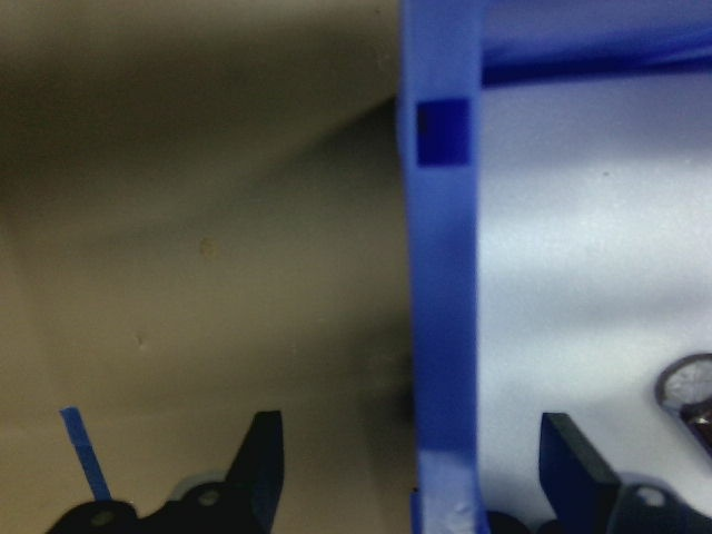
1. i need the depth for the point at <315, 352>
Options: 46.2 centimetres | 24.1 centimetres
24.1 centimetres
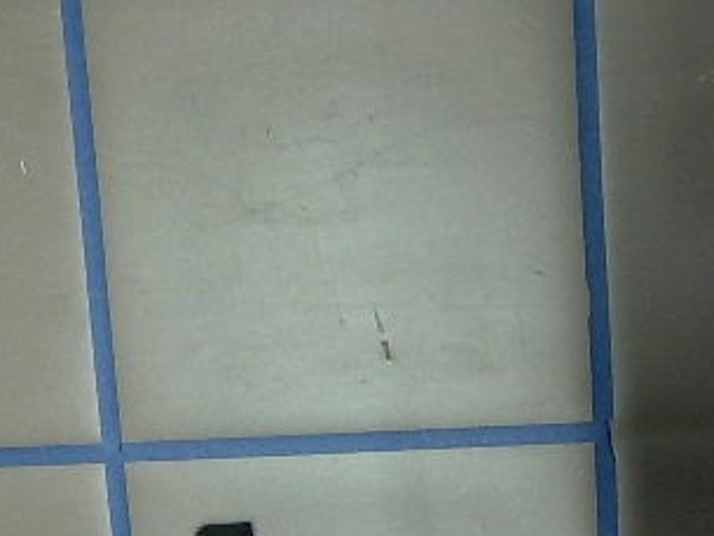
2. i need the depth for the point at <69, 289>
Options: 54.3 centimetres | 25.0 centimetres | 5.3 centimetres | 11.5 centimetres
54.3 centimetres
